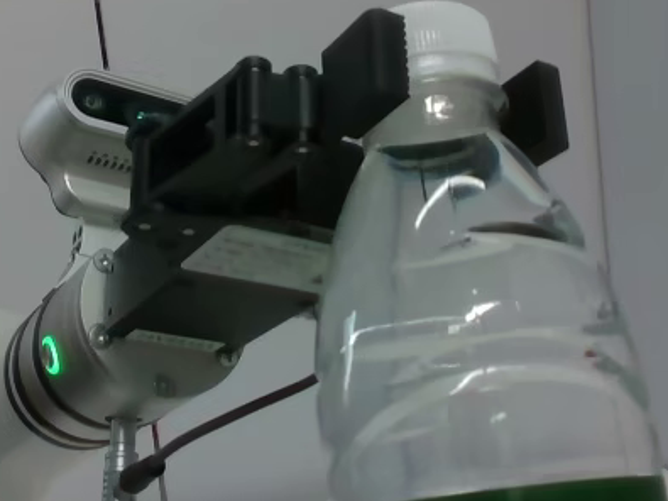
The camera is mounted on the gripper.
How far into the scene is the point at x=328, y=27, counting from the camera?
1) 355 mm
2) 241 mm
3) 524 mm
4) 773 mm
4
Please tell me the depth of the point at x=168, y=422 as seen from the camera.
1) 774 mm
2) 549 mm
1
How distant is the point at x=65, y=498 from the point at x=660, y=283?
1) 1026 mm
2) 216 mm
3) 471 mm
4) 99 mm
3
